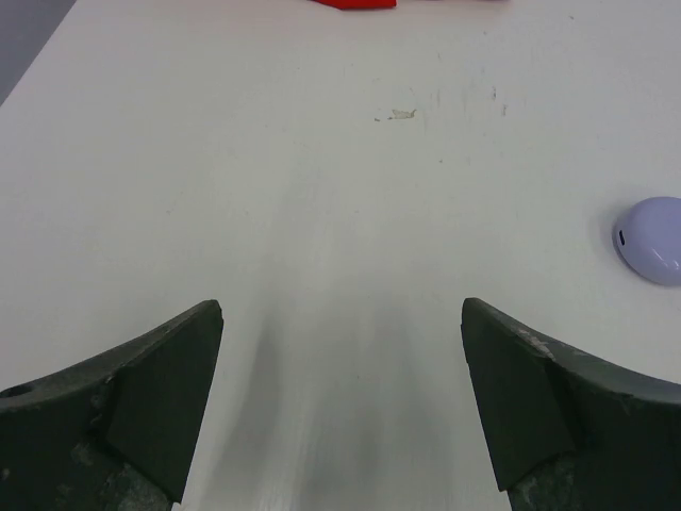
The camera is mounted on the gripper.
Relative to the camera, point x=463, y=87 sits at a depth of two hundred eighty-one millimetres.
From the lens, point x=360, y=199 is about two hundred thirty-eight millimetres away.
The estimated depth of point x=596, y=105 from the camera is two hundred seventy-two millimetres.
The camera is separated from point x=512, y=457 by one hundred four millimetres.
